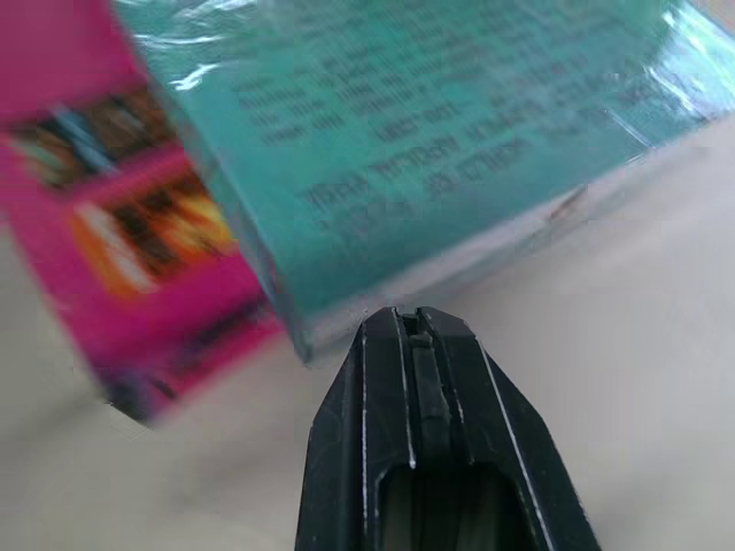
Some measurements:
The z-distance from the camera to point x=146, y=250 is 5 in.
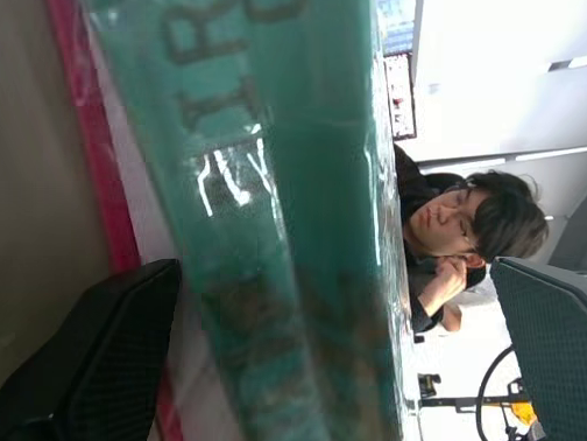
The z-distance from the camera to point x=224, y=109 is 3 in.
